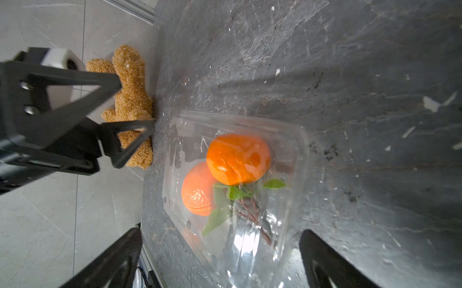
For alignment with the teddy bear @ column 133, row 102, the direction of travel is left.
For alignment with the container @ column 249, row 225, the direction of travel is right.
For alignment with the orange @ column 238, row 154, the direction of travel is right.
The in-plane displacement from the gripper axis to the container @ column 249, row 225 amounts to 1 inch right and 3 inches down.
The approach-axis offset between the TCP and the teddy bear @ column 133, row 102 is 14 inches.
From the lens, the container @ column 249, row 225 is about 7 inches away.
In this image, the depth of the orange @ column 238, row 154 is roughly 6 inches.
